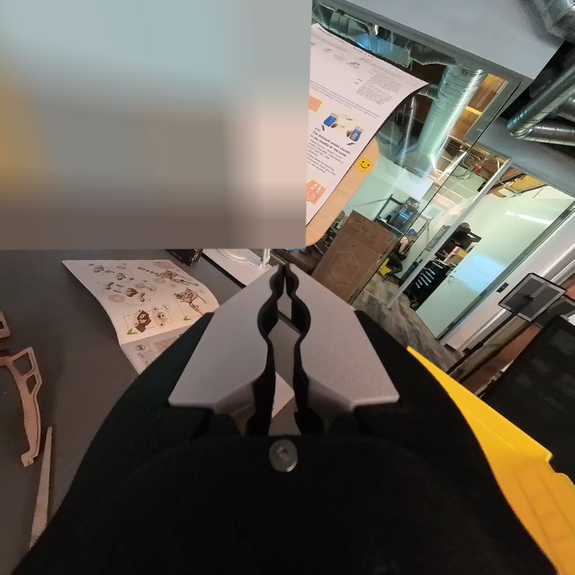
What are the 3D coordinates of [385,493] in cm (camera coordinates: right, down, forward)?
(1.8, 3.8, 4.5)

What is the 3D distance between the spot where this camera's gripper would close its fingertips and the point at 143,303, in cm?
21.3

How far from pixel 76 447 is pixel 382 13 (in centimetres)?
331.1

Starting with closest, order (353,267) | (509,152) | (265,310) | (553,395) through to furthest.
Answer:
(265,310)
(553,395)
(353,267)
(509,152)

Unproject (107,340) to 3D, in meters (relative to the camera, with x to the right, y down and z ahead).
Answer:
(-0.180, 0.053, 0.241)

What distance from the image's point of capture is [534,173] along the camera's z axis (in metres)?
2.91

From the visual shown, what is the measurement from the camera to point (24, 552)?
125 millimetres

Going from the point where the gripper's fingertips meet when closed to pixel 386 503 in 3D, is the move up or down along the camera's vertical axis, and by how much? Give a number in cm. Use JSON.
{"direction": "down", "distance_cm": 5.2}

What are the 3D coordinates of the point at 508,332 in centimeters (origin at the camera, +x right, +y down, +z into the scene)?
(204.2, 41.4, 223.0)

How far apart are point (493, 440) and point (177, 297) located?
47.9 cm

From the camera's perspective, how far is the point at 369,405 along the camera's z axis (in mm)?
64

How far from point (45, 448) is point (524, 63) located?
3.20 meters

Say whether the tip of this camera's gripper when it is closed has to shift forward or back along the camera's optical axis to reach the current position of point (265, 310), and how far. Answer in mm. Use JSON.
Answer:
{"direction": "back", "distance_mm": 54}

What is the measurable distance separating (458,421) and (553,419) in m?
0.86

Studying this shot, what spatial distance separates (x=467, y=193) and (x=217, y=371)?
5753 mm

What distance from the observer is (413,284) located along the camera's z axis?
16.181 ft

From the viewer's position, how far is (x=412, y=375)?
71mm

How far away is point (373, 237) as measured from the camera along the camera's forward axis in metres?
2.59

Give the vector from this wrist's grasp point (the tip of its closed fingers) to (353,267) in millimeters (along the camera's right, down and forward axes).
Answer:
(750, -216, 2580)

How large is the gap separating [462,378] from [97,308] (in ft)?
9.45

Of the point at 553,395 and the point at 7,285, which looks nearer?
the point at 7,285

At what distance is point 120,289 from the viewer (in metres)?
0.29

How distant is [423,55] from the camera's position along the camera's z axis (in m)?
2.71

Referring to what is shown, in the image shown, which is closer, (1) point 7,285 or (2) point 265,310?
(2) point 265,310

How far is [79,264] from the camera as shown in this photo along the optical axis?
0.984 feet

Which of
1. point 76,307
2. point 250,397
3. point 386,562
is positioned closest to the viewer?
point 386,562
